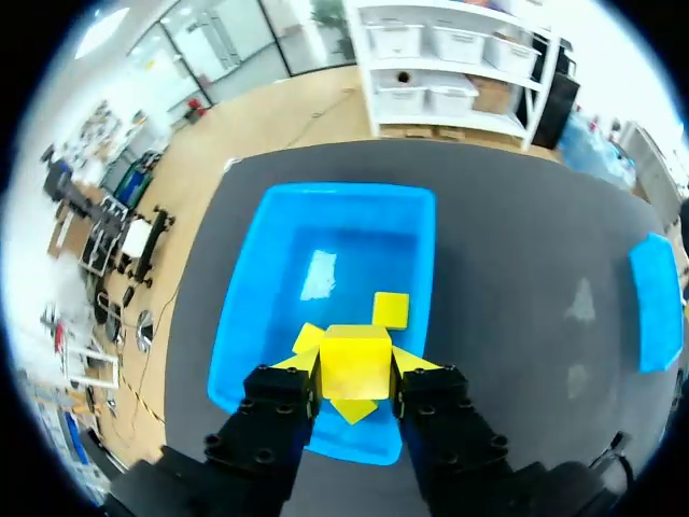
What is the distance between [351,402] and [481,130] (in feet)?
5.82

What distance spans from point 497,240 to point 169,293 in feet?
5.76

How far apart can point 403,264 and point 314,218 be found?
0.11 meters

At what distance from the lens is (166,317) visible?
43.85 inches

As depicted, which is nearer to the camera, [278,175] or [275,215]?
[275,215]

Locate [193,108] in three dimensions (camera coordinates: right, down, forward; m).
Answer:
(-2.427, -2.326, 2.132)

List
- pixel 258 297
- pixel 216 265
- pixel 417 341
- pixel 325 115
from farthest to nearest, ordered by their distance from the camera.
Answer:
pixel 325 115 > pixel 216 265 > pixel 258 297 > pixel 417 341

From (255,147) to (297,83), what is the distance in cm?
121.7

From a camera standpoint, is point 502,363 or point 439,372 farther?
point 502,363

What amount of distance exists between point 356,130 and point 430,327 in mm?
1537

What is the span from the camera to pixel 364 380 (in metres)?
0.11

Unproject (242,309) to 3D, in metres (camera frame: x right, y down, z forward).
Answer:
(-0.107, 0.044, 0.195)

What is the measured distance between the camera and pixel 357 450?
12.1cm

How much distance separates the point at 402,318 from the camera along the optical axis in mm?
196

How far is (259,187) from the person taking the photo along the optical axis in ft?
1.06

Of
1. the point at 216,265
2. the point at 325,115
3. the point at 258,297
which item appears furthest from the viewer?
the point at 325,115

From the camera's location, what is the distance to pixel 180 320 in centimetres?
25.9

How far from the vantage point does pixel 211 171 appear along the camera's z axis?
5.121 ft

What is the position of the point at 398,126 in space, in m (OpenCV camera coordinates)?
(0.294, -0.914, 1.301)

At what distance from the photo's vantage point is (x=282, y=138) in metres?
1.51

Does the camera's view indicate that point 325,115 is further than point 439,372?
Yes

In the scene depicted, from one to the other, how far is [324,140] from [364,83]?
0.51 metres

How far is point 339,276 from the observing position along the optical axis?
24.4 centimetres
